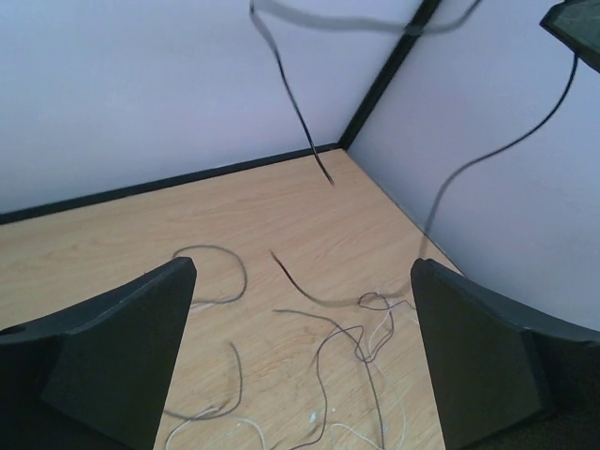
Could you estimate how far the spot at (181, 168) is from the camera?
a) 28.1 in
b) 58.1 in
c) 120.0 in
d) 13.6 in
a)

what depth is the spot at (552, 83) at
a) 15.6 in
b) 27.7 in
b)

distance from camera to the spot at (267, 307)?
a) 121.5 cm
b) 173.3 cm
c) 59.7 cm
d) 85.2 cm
c)

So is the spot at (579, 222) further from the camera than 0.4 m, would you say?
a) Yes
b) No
a)

